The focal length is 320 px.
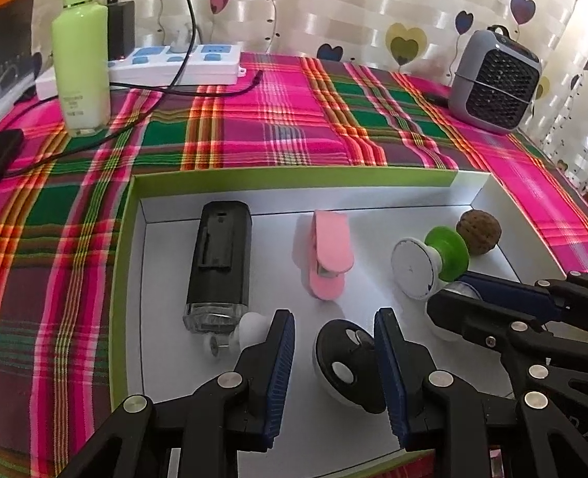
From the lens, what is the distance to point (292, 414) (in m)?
0.120

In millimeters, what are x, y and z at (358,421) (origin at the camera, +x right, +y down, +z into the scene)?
(26, 79, 120)

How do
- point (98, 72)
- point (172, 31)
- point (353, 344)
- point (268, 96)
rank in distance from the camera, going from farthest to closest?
point (172, 31) > point (268, 96) > point (98, 72) > point (353, 344)

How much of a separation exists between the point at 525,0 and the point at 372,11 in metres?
0.326

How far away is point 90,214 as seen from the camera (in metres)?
0.171

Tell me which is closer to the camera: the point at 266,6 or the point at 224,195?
the point at 224,195

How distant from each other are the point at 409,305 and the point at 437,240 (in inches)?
1.51

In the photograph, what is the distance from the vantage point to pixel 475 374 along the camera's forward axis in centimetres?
13.8

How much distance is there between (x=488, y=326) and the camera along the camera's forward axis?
109 millimetres

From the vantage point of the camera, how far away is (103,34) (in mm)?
181

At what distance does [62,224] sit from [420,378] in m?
0.206

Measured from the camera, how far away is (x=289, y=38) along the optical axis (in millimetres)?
407

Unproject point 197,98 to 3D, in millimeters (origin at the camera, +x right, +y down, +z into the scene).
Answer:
(-97, -135, 279)

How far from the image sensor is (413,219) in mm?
206

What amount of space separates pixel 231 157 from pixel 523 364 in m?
0.213

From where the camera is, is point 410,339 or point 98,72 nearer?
point 410,339

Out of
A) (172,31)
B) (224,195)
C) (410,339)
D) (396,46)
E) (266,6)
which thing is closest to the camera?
(410,339)

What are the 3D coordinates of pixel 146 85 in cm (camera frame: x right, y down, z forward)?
(-15.9, -15.8, 28.2)

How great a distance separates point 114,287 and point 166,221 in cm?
7.2

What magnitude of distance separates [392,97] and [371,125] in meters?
0.105

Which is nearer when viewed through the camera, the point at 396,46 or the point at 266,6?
the point at 266,6

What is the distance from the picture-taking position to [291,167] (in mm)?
167

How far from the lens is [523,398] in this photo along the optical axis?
0.190ft
